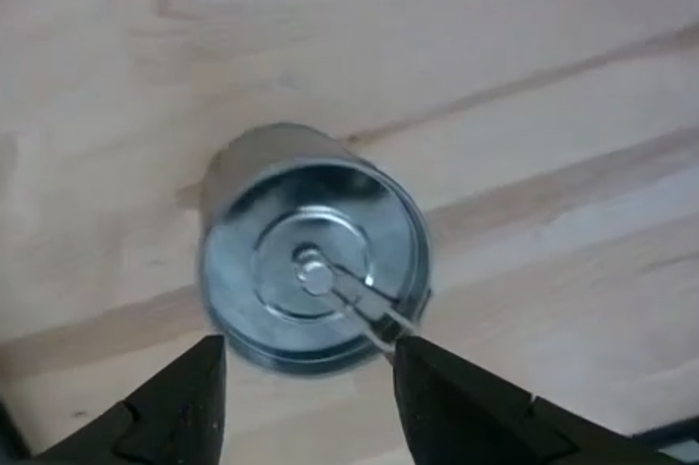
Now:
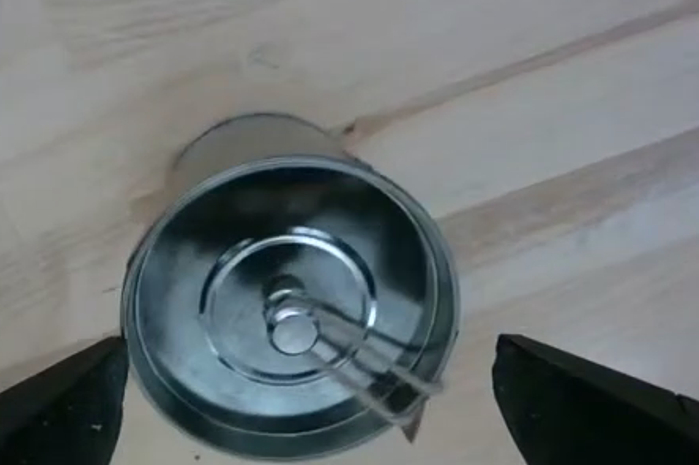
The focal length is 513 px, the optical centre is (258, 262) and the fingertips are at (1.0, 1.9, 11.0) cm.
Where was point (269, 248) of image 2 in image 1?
[298, 222]
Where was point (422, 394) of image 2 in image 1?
[404, 330]
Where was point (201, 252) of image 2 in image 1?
[251, 224]
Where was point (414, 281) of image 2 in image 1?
[401, 248]
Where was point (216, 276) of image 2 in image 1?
[261, 242]
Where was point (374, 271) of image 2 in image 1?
[373, 241]
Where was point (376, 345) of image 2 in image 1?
[372, 297]
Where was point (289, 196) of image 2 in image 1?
[315, 185]
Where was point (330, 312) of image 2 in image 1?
[341, 270]
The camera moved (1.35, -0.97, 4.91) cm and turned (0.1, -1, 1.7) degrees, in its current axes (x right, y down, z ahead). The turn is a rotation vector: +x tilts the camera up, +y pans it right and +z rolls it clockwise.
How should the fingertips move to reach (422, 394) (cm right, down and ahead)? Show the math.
Same point in image 1: (404, 330)
Lens distortion: small
Without the rotation = (404, 330) rotated by (-0.1, 1, -1.7) degrees = (416, 327)
Disparity in y = 327 - 394 = -67 px
Pixels from centre = 327 - 262 = 65 px
Depth = (focal length * move down - pixels from centre * move ahead) / disparity = (513 * (-0.97) - 65 * 4.91) / (-67) = (-497.61 - 319.15) / (-67) = -816.76 / (-67) = 12.2 cm
Right of the camera = (x - centre x) * depth / focal length = (422 - 258) * 12.2 / 513 = 3.9 cm
Down from the camera = (y - centre y) * depth / focal length = (394 - 262) * 12.2 / 513 = 3.1 cm
From the fingertips = (right, down, depth) - fingertips = (3.9, 3.1, 12.2) - (1.0, 1.9, 11.0) = (2.9, 1.2, 1.2) cm
Would the fingertips close on that exact spot? maybe
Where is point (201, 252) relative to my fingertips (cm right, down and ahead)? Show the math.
Same point in image 1: (251, 224)
Lens distortion: small
Without the rotation = (251, 224) rotated by (-0.1, 1, -1.7) degrees = (259, 225)
Disparity in x = 259 - 201 = 58 px
Pixels from centre = 259 - 258 = 1 px
Depth = (focal length * move right - pixels from centre * move ahead) / disparity = (513 * 1.35 - 1 * 4.91) / 58 = (692.55 - 4.91) / 58 = 687.64 / 58 = 11.9 cm
Right of the camera = (x - centre x) * depth / focal length = (201 - 258) * 11.9 / 513 = -1.3 cm
Down from the camera = (y - centre y) * depth / focal length = (252 - 262) * 11.9 / 513 = -0.2 cm
From the fingertips = (right, down, depth) - fingertips = (-1.3, -0.2, 11.9) - (1.0, 1.9, 11.0) = (-2.3, -2.1, 0.9) cm
Would the fingertips close on that exact spot? no
